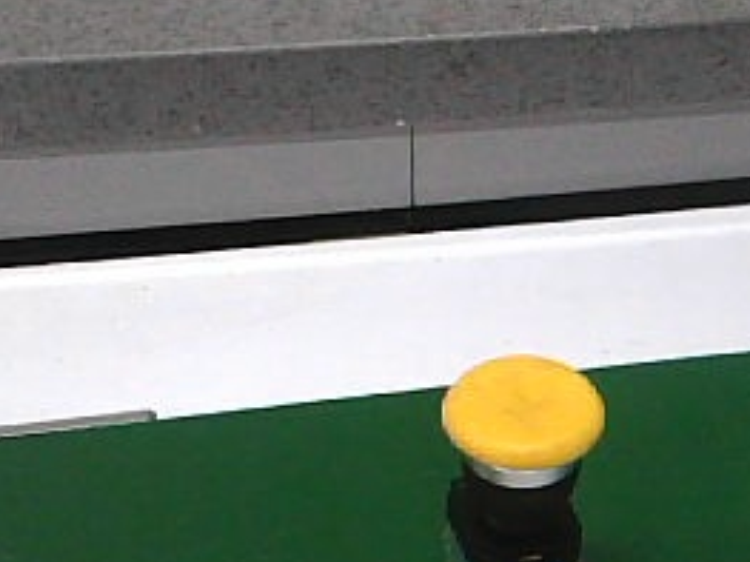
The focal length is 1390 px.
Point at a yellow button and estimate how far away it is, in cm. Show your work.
Location: (523, 409)
Edge pixels: (443, 412), (603, 412)
Apparent size = 603 - 443 = 160 px
Physical size ≈ 3.7 cm
Distance from the camera = focal length * physical size / apparent size = 1390 * 3.7 / 160 = 32.1 cm
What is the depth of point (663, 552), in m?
0.390
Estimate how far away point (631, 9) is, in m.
0.575
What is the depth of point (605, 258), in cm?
61.1
